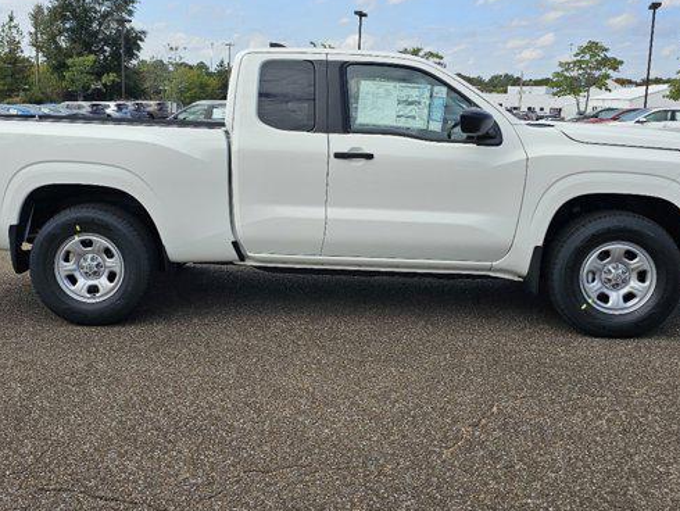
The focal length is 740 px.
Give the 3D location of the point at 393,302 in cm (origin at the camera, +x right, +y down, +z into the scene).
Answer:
(42, 36, 583)

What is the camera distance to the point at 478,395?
13.1ft

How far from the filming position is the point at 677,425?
12.0 feet

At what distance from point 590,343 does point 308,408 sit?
2.14m

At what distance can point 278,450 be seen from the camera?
10.9 feet

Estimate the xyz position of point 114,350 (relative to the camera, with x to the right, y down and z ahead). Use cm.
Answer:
(-141, 59, 461)

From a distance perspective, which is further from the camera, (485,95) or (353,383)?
(485,95)

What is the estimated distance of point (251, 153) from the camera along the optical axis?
15.9ft

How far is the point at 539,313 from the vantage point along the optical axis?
562cm

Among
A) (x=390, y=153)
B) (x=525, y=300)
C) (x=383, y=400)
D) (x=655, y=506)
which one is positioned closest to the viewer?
(x=655, y=506)

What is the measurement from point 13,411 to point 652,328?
3948mm

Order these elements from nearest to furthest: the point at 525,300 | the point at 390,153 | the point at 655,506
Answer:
the point at 655,506, the point at 390,153, the point at 525,300

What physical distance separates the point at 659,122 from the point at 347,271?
24202 mm

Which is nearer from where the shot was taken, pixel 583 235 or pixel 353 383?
pixel 353 383

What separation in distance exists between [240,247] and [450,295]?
1.96 metres

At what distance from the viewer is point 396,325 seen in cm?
521

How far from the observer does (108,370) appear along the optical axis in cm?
428

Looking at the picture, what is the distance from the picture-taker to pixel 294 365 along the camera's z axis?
173 inches

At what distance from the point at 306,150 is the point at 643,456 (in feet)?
8.81

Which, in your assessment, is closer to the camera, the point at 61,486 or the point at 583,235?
the point at 61,486

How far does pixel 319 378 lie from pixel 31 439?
1.53 meters

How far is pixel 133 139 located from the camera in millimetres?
4823

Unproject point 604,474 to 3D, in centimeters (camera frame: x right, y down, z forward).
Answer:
(112, 92, 318)
